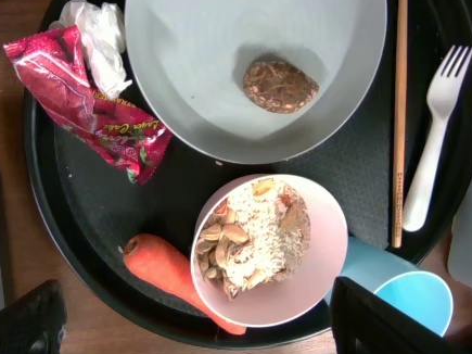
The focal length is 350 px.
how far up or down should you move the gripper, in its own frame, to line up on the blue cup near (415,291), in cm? down 13.1 cm
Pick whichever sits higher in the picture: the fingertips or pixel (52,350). the fingertips
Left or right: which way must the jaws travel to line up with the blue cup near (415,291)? right
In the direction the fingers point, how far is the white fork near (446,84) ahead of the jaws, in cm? 22.2 cm
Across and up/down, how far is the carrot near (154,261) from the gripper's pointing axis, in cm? left 3.3 cm, down 9.5 cm
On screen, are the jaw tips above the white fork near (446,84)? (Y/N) N
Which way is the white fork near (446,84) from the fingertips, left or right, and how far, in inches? right 8.0 in
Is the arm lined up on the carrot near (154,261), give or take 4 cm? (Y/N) N
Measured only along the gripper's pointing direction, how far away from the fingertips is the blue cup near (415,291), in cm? 13.3 cm
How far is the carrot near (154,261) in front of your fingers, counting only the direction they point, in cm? 12.7 cm
